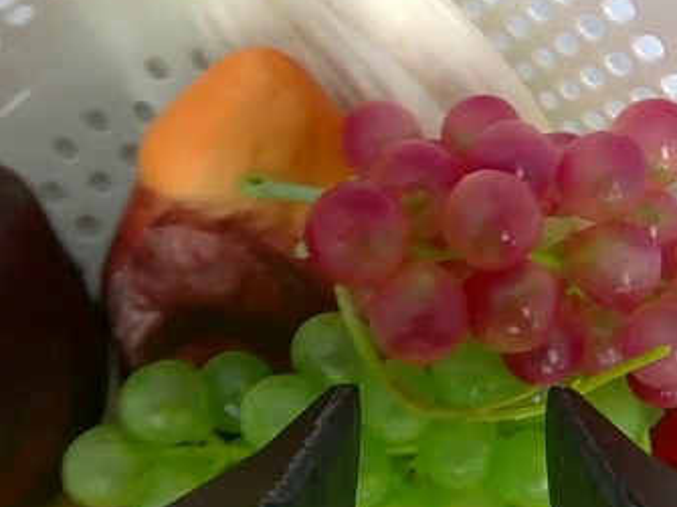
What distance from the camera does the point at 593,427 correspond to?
0.373 feet

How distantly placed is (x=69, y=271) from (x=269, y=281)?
4.2 centimetres

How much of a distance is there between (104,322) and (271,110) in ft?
0.21

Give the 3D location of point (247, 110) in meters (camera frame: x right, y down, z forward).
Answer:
(-0.018, -0.029, 0.166)

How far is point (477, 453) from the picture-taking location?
17.0 cm

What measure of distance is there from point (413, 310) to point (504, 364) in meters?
0.03

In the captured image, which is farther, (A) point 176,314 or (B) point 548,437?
(A) point 176,314

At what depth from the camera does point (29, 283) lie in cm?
16.8

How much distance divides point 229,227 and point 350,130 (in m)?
0.03

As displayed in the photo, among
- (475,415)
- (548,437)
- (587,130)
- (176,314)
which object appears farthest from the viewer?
(587,130)

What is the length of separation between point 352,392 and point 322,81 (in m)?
0.08

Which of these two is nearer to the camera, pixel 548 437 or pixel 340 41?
pixel 548 437

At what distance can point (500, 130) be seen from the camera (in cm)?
15.4

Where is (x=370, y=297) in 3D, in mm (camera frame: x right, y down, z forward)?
(6, 8, 142)

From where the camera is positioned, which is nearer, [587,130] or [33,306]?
[33,306]

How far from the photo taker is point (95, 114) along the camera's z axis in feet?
0.73

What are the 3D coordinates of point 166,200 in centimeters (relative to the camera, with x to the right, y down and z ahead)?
(-3.5, -1.1, 17.2)

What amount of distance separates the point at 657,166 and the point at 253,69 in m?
0.09

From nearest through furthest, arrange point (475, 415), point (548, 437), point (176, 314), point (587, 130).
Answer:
1. point (548, 437)
2. point (475, 415)
3. point (176, 314)
4. point (587, 130)

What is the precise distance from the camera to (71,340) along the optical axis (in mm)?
176

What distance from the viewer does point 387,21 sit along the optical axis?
18.5cm

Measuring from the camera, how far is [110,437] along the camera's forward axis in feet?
0.57

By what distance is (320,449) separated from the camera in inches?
4.38
